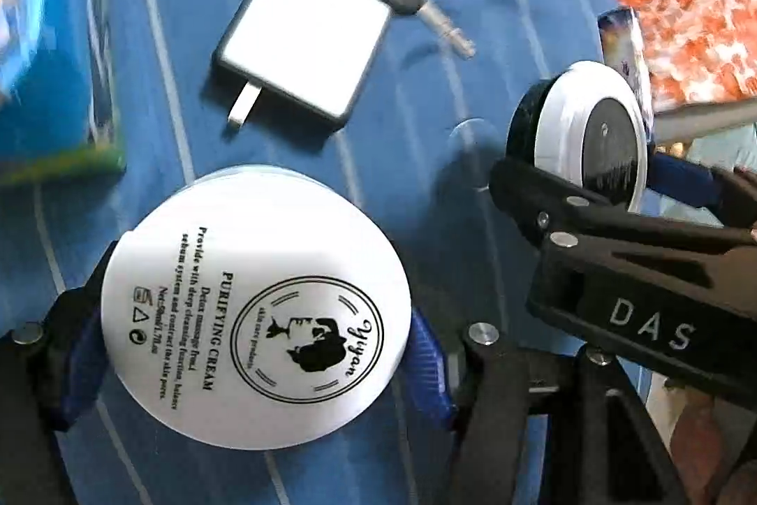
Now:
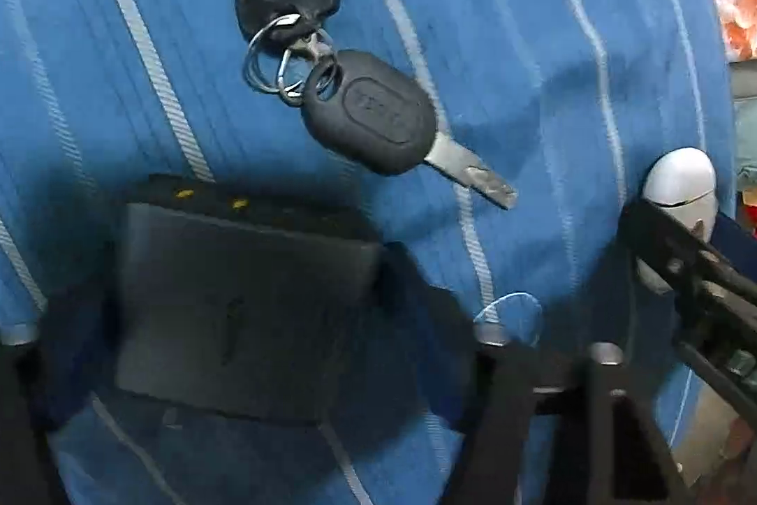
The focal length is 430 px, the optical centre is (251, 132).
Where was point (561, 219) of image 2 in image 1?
[501, 73]
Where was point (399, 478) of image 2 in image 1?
hidden
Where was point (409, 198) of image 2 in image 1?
[414, 34]
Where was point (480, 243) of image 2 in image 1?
[455, 72]
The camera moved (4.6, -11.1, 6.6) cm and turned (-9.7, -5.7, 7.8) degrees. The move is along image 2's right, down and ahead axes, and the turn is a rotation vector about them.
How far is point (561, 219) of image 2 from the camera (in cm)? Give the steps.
Same point in image 1: (501, 73)
Lens distortion: too large to triangulate
Depth by eye ≈ 11.2 cm
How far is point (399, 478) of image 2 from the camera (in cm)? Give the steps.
Same point in image 1: hidden, so can't triangulate
Depth by eye ≈ 12.0 cm
